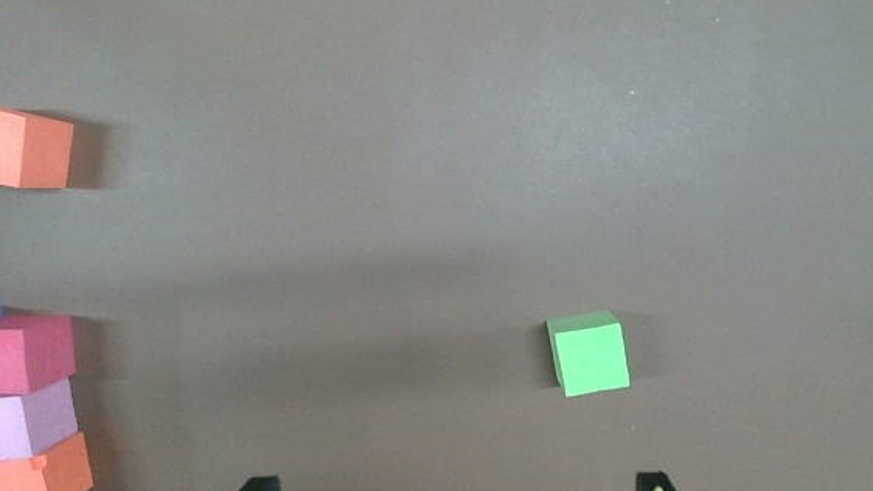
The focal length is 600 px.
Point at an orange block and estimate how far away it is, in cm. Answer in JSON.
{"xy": [39, 485], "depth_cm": 54.6}
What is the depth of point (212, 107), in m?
0.564
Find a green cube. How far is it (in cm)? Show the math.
Pixel: (587, 345)
Opposite edges: (554, 359), (623, 347)
Apparent size = √((623 − 554)² + (359 − 347)²) = 70 px
True size ≈ 6.2 cm
Distance from the camera = focal length × true size ÷ apparent size = 600 × 6.2 ÷ 70 = 53.1 cm
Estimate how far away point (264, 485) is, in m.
0.146
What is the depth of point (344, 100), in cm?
56.4
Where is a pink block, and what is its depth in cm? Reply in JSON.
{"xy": [36, 420], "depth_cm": 54.8}
